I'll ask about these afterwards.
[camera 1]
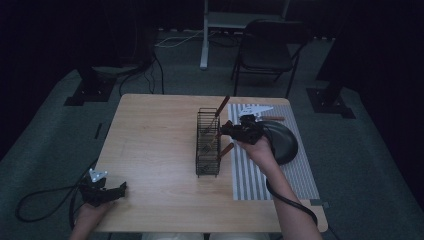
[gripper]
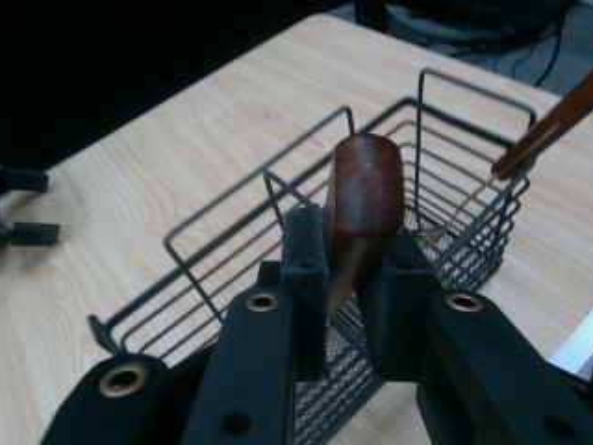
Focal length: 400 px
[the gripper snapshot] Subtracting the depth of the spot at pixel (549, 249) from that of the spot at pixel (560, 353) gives -4.4 cm.
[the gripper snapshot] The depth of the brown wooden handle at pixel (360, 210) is 7.2 cm.
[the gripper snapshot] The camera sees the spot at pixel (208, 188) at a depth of 40.8 cm.
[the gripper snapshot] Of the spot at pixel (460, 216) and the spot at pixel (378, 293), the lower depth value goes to the spot at pixel (378, 293).
